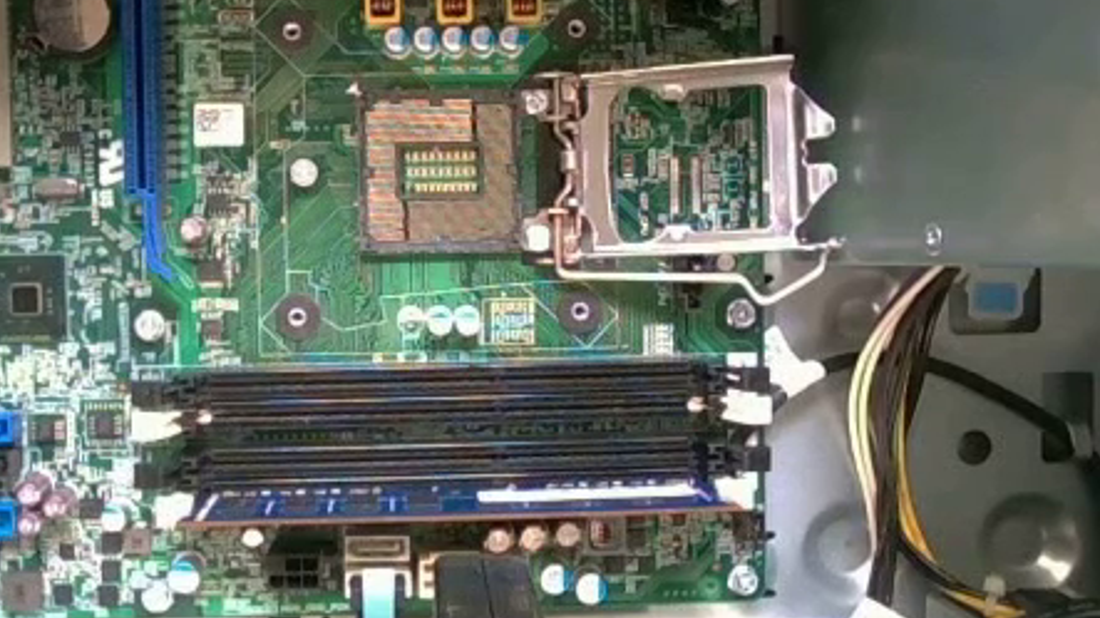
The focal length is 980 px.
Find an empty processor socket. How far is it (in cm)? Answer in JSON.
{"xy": [423, 162], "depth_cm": 25.9}
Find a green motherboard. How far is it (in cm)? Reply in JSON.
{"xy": [311, 50], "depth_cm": 25.8}
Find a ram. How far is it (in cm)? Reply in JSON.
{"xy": [460, 490], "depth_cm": 24.7}
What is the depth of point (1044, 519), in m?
0.278
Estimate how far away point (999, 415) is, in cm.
27.6
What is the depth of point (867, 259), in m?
0.223
